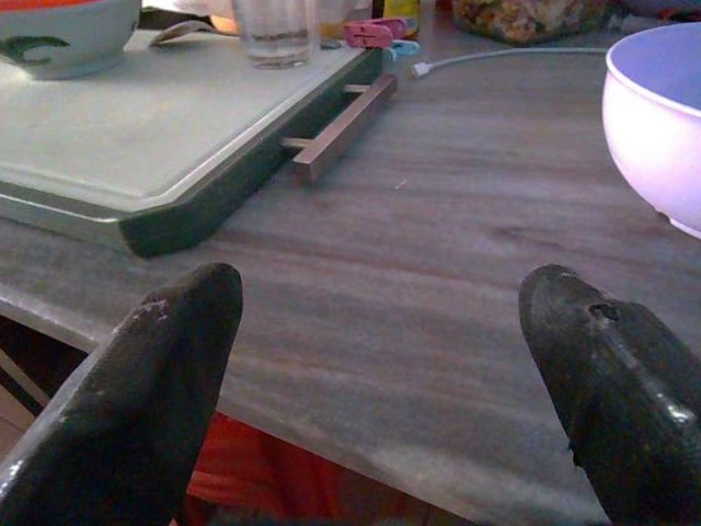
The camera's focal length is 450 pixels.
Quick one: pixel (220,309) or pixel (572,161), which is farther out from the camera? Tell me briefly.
Pixel (572,161) is more distant.

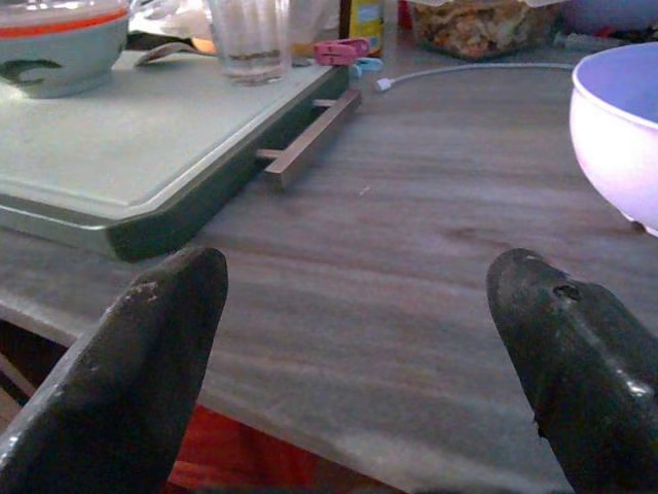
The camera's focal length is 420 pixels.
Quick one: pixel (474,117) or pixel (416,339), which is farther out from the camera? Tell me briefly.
Pixel (474,117) is more distant.

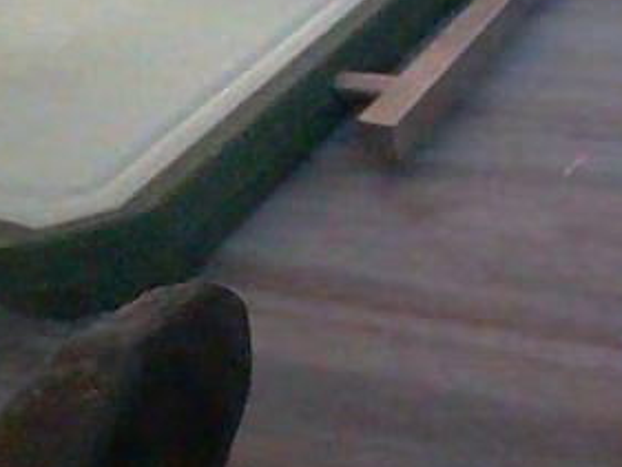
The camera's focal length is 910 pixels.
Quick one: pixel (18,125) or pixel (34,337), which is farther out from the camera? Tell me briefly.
Pixel (18,125) is more distant.

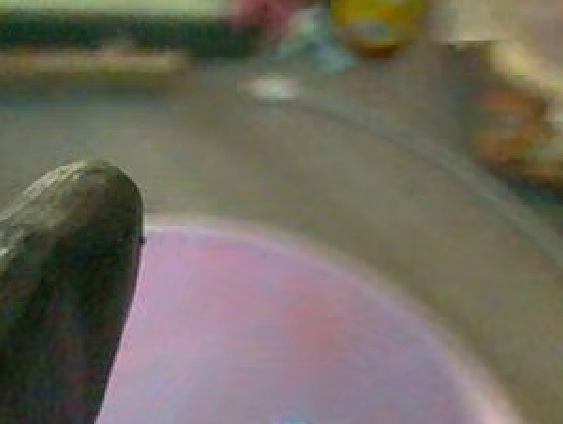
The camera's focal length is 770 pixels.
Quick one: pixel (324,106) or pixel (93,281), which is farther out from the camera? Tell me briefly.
Pixel (324,106) is more distant.

